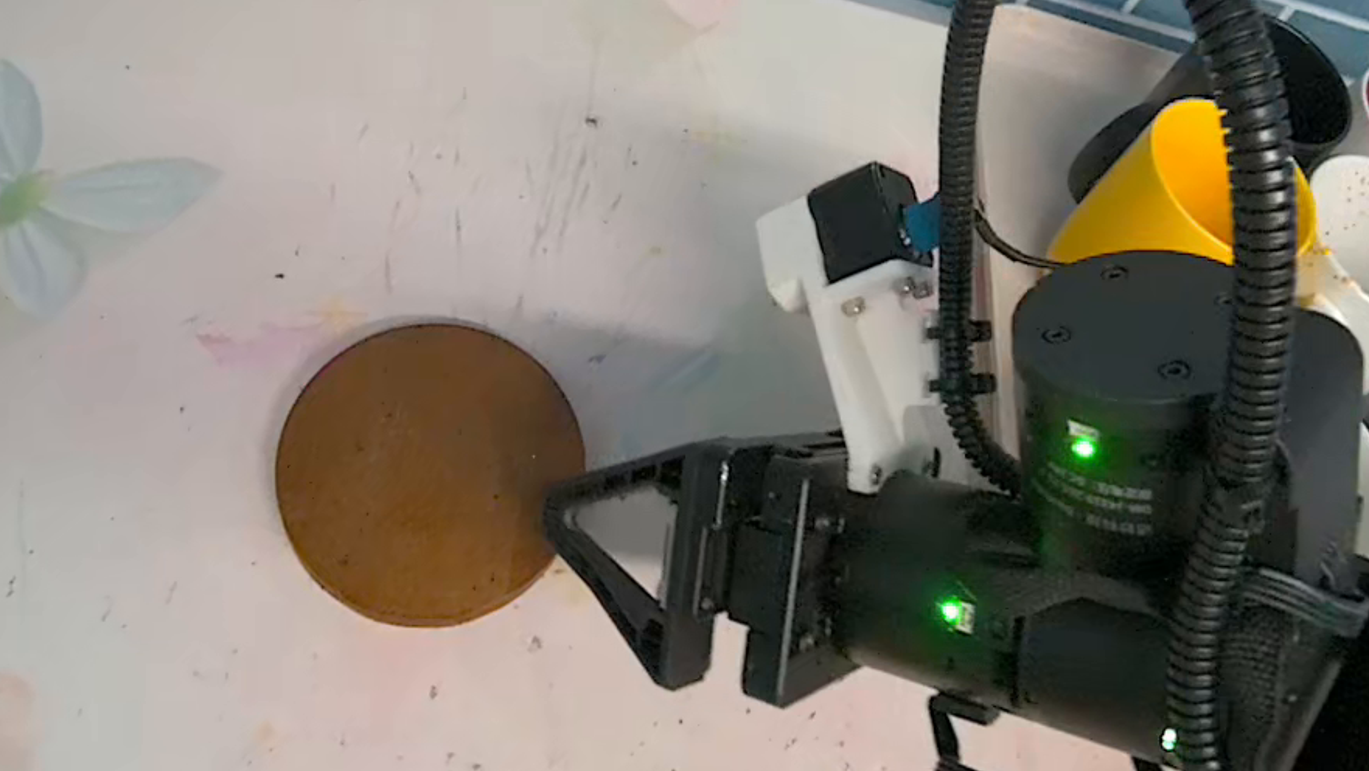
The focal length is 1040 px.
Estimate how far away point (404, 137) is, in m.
0.466
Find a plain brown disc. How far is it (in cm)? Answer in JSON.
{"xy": [434, 440], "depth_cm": 40.1}
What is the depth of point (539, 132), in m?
0.487
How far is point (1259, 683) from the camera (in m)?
0.194
